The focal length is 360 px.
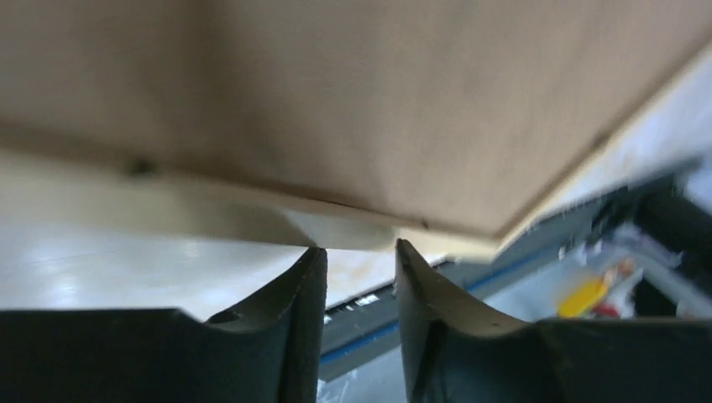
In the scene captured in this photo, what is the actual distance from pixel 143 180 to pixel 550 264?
0.42 metres

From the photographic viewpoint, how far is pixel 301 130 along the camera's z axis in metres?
0.10

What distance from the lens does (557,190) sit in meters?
0.23

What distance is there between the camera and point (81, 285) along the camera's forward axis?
0.11m

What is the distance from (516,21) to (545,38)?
19 millimetres

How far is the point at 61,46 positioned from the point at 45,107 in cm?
1.2

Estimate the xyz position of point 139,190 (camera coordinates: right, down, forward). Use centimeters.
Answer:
(-5.5, -0.3, 8.8)

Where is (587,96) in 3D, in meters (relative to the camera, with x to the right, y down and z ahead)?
(0.105, -0.049, 0.168)

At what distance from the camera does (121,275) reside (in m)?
0.11

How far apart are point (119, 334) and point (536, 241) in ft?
1.11

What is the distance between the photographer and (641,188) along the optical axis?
384 mm

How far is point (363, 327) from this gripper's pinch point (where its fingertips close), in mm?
120

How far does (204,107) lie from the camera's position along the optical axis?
3.19 inches

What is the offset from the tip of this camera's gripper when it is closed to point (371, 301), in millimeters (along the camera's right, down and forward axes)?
(6, 43, 77)

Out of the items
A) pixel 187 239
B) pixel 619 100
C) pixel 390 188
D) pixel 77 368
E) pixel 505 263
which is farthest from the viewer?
pixel 505 263

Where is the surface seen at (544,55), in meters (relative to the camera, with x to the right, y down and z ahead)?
(0.067, -0.053, 0.131)

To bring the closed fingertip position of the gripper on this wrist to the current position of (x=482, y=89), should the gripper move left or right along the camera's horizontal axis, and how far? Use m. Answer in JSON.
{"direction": "right", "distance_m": 0.042}

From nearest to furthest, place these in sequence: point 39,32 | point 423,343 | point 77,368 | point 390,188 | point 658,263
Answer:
point 77,368 → point 39,32 → point 423,343 → point 390,188 → point 658,263

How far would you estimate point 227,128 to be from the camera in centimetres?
8.8

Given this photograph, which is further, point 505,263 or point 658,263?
point 658,263

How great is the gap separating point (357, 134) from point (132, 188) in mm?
62

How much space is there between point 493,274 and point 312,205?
0.809ft

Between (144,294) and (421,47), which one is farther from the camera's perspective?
(144,294)

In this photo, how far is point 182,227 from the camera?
0.343 feet

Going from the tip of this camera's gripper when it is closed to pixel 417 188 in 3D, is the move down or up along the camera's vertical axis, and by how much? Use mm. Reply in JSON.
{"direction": "up", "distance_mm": 25}

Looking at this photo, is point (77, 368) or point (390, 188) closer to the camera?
point (77, 368)

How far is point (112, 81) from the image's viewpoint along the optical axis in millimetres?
69
